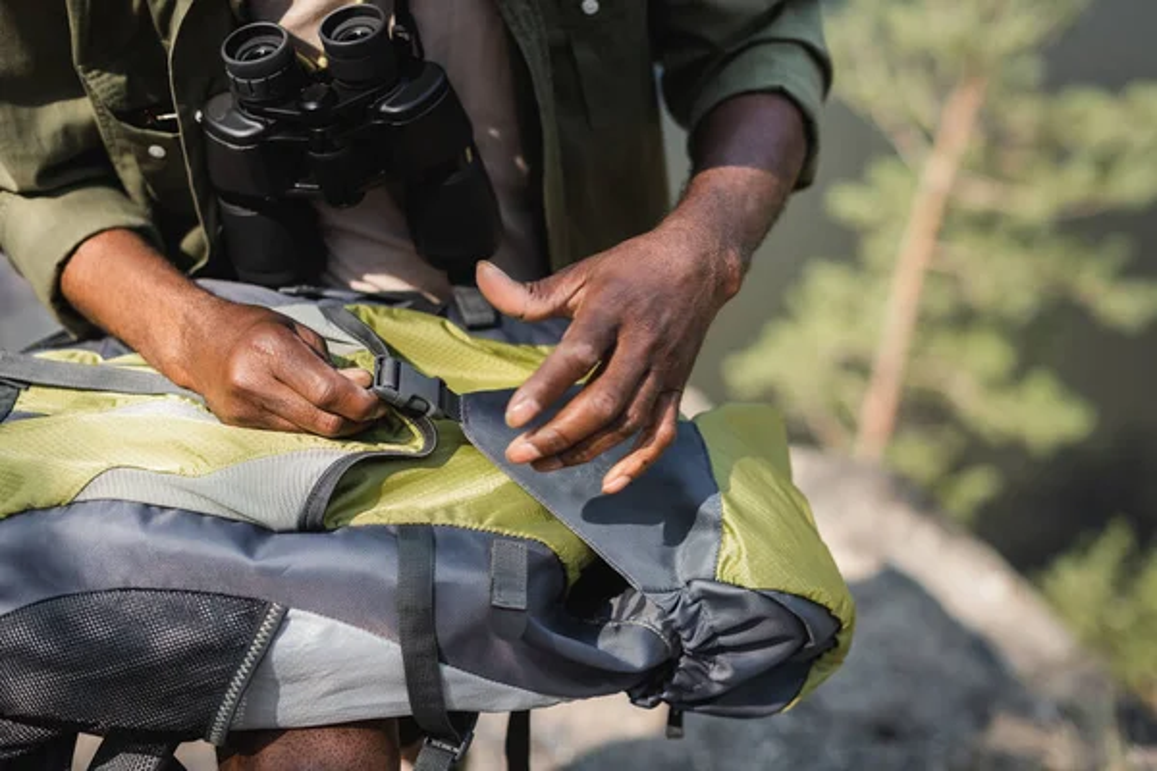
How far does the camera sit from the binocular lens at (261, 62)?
1.082 m
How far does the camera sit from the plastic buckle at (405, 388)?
1.049 m
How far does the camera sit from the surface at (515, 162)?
1.239 m
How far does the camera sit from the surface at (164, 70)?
1.173 m
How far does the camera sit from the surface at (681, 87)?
1.309 m
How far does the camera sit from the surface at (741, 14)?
1.251 m
